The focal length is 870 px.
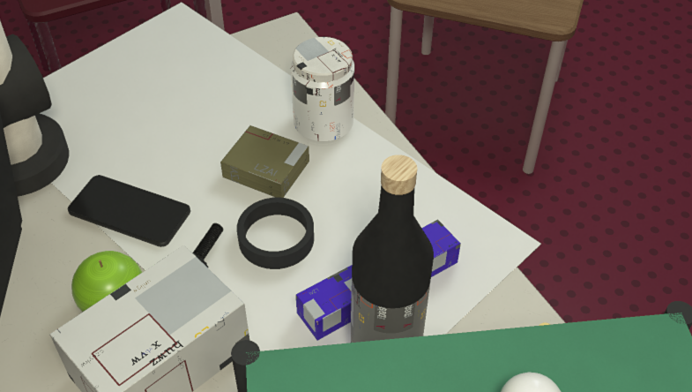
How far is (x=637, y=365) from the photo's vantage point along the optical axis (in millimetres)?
557

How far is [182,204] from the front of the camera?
1.081 m

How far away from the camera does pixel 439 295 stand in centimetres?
100.3

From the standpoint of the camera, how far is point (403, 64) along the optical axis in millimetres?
2559

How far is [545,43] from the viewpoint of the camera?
8.617ft

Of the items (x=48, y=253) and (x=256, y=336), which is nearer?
(x=256, y=336)

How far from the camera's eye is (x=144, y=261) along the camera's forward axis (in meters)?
1.032

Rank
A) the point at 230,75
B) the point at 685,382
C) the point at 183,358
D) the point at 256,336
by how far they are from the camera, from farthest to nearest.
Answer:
the point at 230,75 → the point at 256,336 → the point at 183,358 → the point at 685,382

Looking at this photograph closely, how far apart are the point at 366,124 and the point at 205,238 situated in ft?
0.977

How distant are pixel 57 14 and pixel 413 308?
1466 millimetres

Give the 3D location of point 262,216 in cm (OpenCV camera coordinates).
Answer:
(-10.4, 2.6, 107.6)

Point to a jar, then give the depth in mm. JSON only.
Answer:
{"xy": [323, 88], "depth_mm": 1090}

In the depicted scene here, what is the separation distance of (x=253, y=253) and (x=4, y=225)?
28.3 centimetres

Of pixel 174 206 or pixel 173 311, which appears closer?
pixel 173 311

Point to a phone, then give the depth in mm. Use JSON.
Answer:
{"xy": [130, 210], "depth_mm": 1074}

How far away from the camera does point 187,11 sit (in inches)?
53.37

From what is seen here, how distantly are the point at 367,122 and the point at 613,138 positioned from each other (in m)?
1.358

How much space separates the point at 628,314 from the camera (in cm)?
198.2

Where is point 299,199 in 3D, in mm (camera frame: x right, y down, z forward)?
(-59, 4, 1099)

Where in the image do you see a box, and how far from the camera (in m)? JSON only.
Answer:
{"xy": [153, 337], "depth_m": 0.861}
